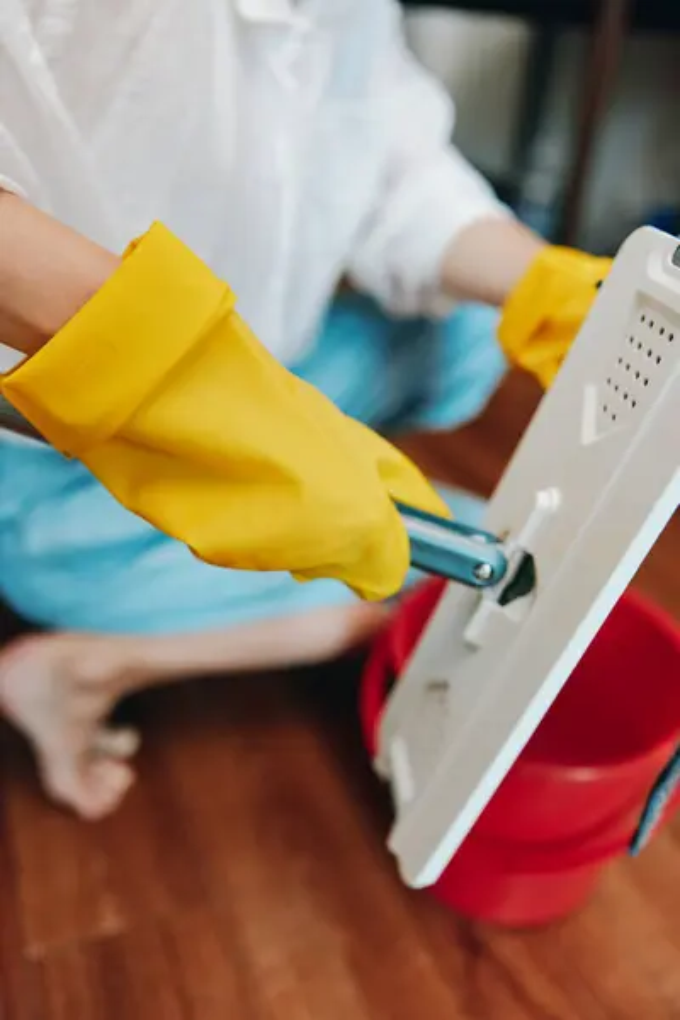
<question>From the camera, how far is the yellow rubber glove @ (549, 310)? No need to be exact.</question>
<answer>Around 1.1 m.</answer>
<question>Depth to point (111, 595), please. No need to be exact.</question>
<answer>Around 1.2 m.</answer>
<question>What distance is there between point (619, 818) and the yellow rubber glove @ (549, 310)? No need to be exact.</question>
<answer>Around 0.4 m.</answer>
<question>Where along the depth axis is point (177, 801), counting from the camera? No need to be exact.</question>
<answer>Around 1.3 m.</answer>
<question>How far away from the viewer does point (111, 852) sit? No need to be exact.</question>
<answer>Around 1.2 m.</answer>
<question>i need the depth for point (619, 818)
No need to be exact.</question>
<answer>Around 1.1 m.</answer>
